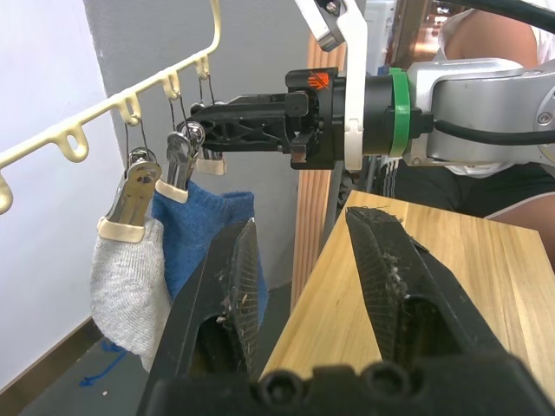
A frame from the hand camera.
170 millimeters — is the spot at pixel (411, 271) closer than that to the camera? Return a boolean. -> true
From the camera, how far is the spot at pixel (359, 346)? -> ~35.5 centimeters
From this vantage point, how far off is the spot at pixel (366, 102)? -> ~18.4 centimeters
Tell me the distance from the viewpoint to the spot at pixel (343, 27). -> ~16.4 centimeters
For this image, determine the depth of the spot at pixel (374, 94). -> ~18.4 centimeters
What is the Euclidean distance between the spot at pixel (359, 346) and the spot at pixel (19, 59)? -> ~80.8 centimeters
